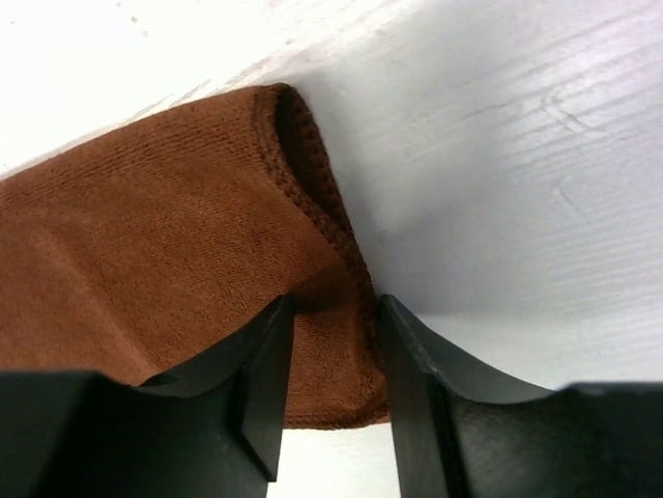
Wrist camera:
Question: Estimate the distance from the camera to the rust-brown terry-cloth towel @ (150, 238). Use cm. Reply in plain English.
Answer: The camera is 15.1 centimetres from the rust-brown terry-cloth towel.

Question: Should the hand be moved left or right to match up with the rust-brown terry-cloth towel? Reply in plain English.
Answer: Left.

